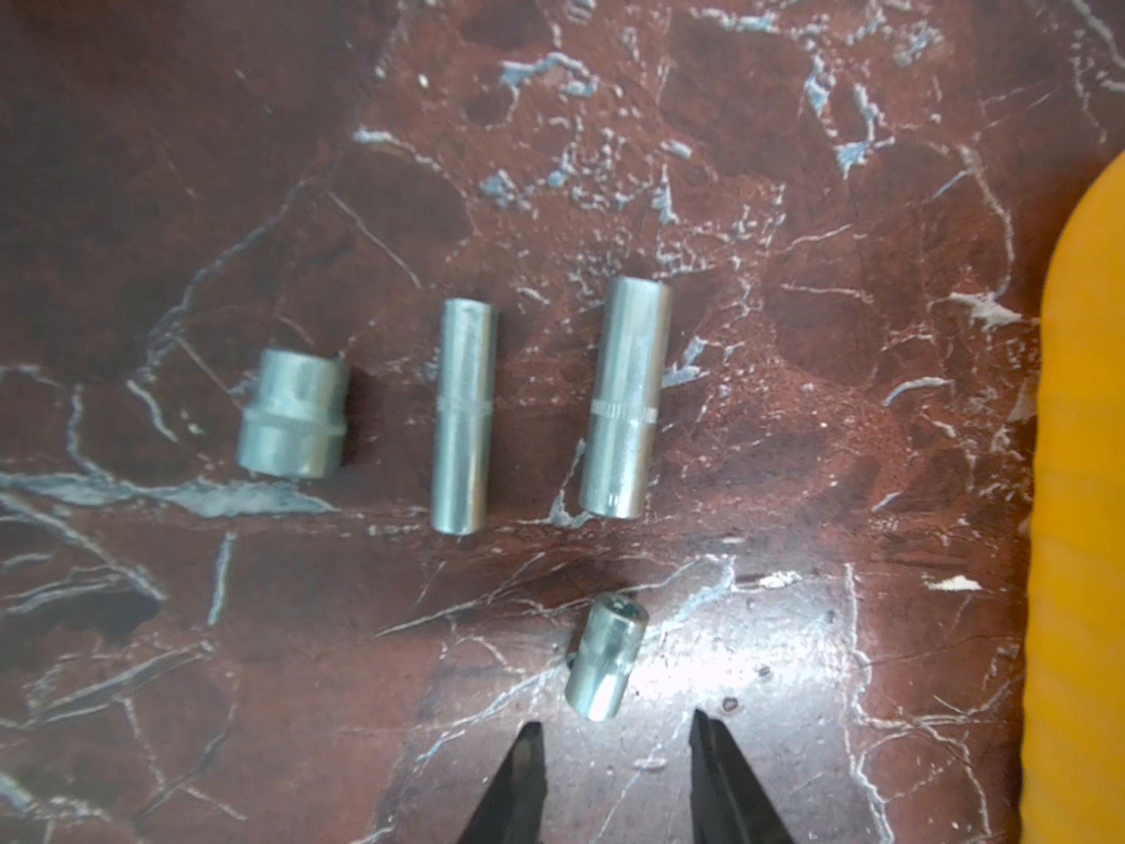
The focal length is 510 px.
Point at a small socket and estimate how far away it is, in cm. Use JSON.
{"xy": [605, 666], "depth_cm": 11.7}
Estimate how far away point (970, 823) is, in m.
0.15
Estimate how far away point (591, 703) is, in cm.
11.8
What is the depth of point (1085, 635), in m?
0.11
